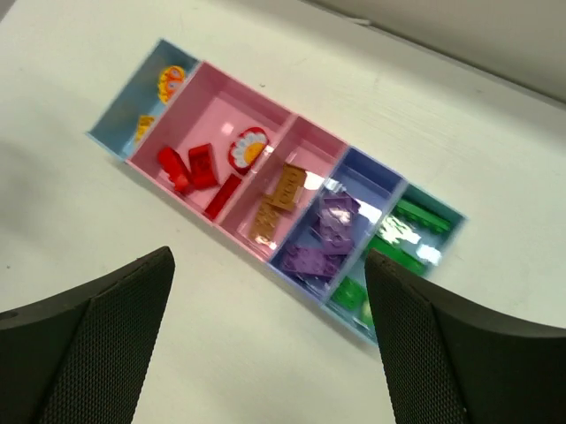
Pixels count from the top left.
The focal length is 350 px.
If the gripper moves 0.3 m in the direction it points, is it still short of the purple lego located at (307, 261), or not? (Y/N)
N
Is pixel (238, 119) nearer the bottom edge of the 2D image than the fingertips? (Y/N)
N
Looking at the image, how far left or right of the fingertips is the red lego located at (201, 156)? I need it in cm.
Left: 10.9 cm
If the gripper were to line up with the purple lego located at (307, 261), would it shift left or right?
Right
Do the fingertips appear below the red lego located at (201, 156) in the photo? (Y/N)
Y
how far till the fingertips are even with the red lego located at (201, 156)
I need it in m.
Approximately 0.284 m
